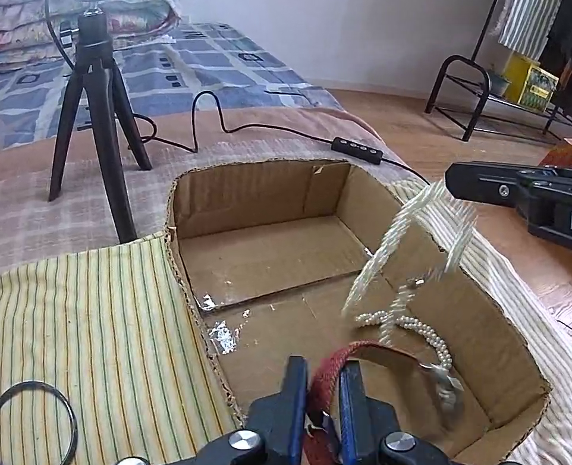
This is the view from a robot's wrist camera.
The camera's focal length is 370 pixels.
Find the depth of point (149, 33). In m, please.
0.904 metres
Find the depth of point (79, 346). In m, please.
0.215 metres
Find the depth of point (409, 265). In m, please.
0.278 metres
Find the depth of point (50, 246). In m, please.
0.280 metres
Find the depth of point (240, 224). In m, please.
0.316 metres
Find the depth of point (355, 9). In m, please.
1.527 metres
